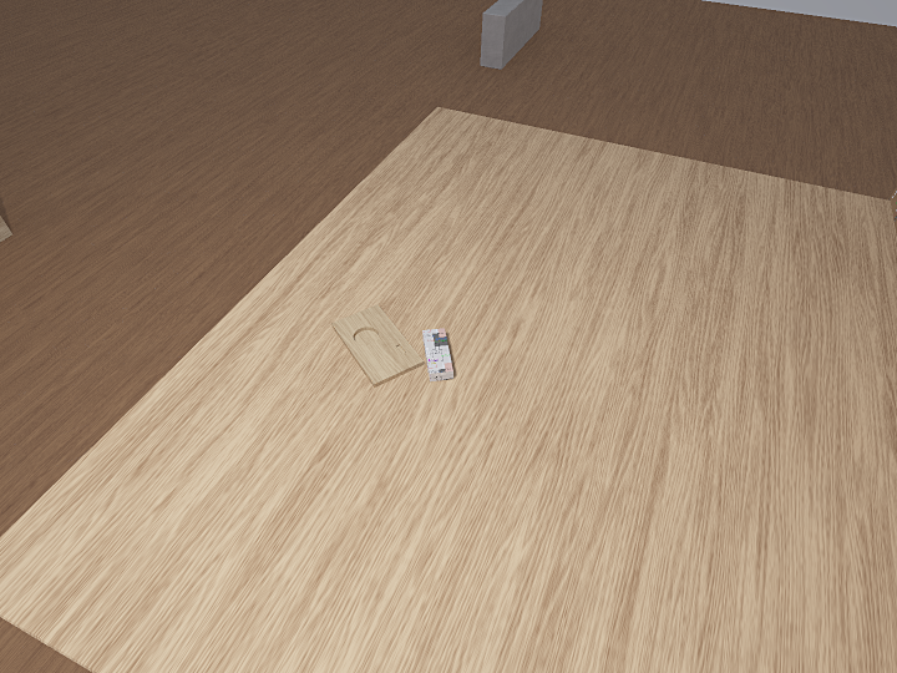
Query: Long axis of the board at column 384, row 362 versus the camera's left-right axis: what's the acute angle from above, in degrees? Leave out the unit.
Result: 58
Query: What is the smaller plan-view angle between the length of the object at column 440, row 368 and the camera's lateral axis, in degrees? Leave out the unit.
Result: 82
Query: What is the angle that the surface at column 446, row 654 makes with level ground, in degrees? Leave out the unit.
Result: 0
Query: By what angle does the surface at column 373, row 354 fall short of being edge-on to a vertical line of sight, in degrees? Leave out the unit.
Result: 90
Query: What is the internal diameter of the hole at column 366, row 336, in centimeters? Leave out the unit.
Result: 4
